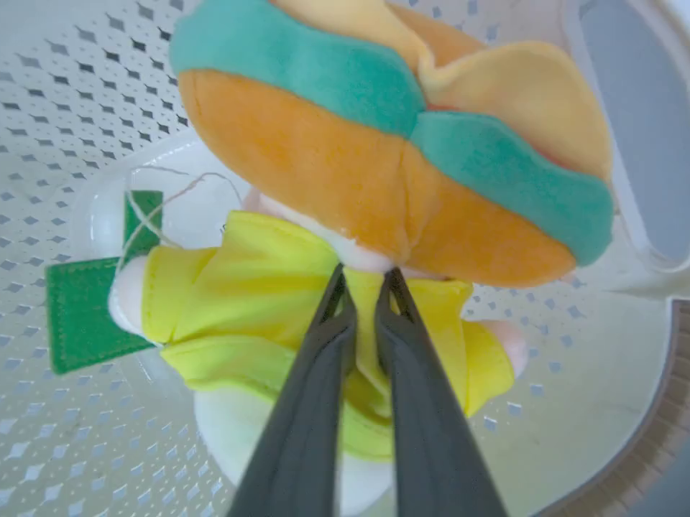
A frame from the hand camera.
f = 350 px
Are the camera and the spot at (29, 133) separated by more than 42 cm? no
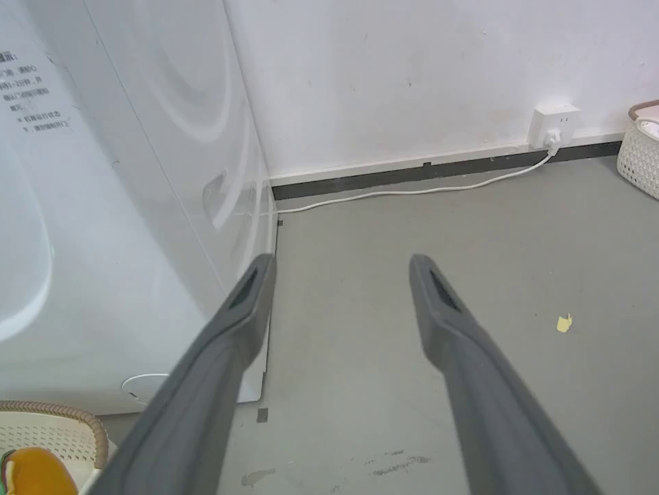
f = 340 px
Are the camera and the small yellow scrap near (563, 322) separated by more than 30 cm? yes
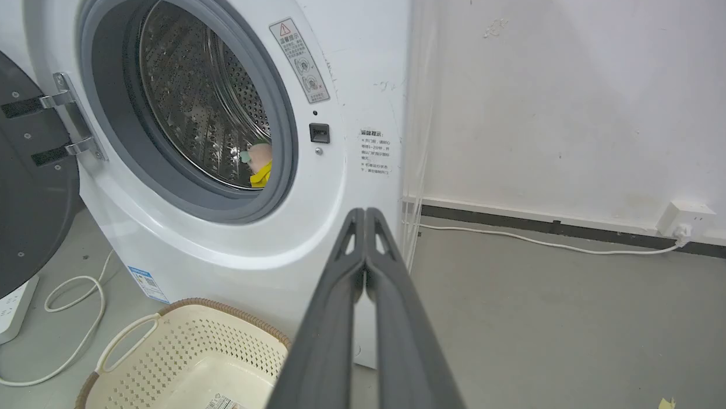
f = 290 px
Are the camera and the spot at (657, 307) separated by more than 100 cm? no
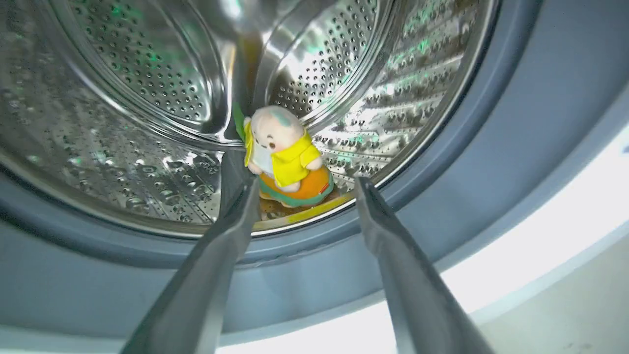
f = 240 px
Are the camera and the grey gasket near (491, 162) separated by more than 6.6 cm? yes
